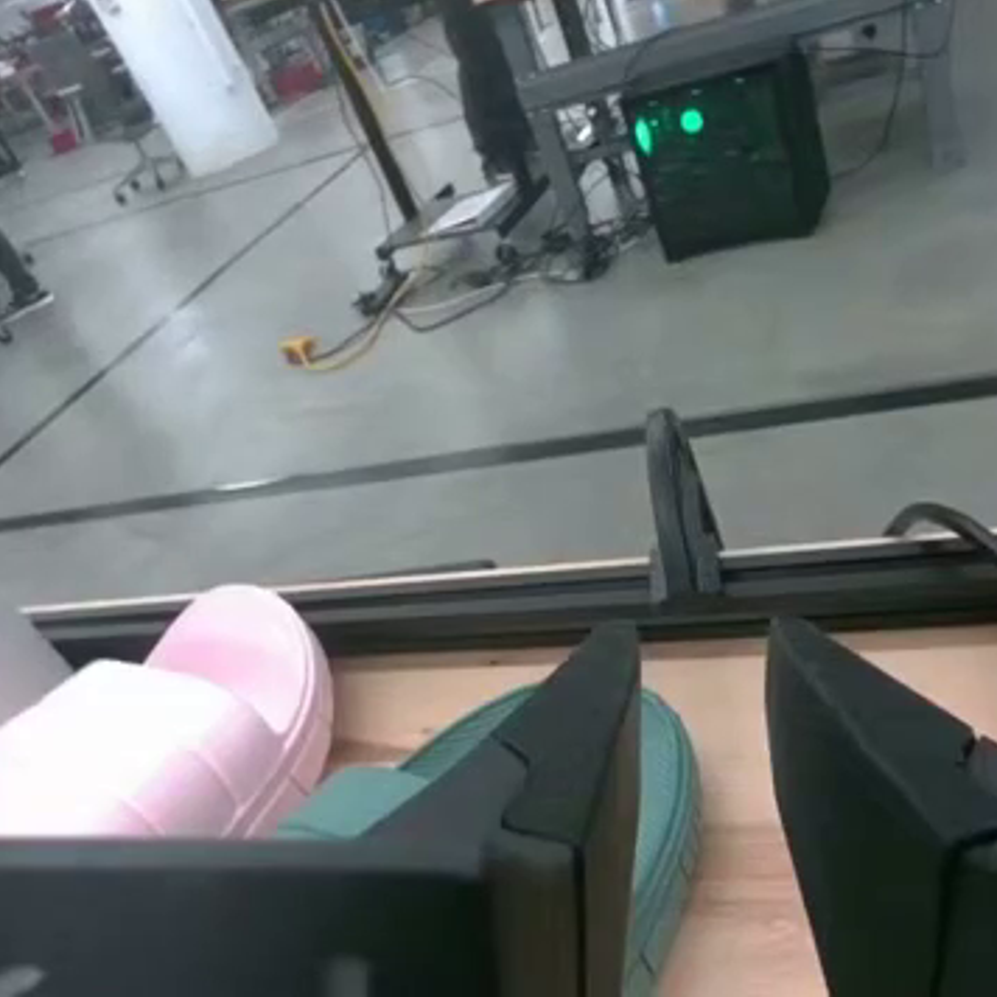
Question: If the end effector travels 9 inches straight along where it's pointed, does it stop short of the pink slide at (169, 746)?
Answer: no

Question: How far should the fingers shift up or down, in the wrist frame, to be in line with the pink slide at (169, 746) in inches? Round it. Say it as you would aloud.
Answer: four inches down

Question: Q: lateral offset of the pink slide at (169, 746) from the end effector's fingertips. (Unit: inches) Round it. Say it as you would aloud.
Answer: six inches to the left

